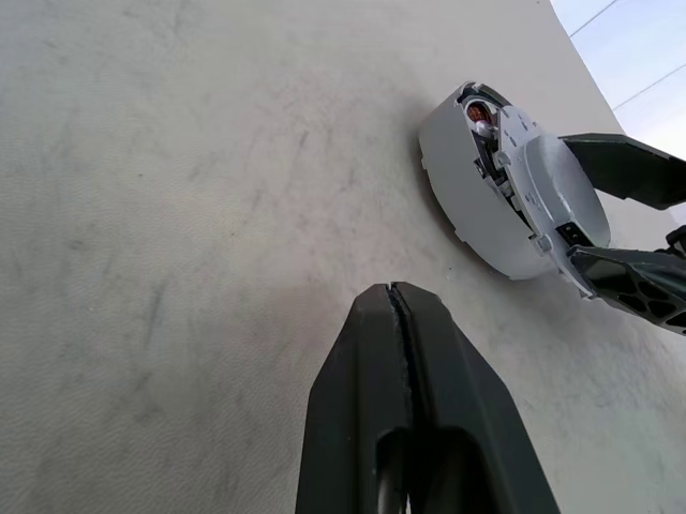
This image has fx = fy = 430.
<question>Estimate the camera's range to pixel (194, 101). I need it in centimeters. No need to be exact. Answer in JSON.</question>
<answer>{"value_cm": 13}</answer>
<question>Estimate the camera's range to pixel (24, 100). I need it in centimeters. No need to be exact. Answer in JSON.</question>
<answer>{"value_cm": 10}</answer>
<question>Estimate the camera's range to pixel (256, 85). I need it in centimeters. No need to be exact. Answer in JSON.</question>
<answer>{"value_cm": 15}</answer>
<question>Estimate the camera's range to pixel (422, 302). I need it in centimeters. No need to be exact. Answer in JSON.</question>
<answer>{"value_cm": 8}</answer>
